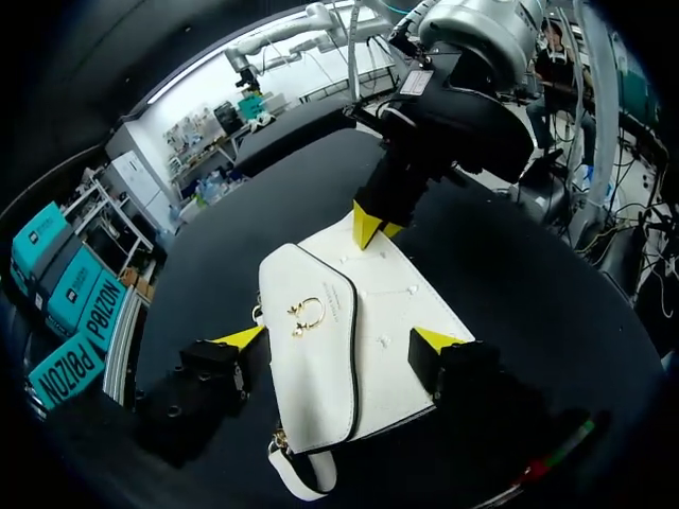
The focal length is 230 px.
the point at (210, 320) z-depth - 11in.
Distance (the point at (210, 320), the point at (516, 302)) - 15in.
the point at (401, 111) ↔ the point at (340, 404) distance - 8in.
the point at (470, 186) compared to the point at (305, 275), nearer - The point at (305, 275).
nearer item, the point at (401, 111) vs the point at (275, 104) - The point at (401, 111).
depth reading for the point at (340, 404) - 5in.
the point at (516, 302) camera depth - 6in.
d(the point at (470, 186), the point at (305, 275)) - 10in.
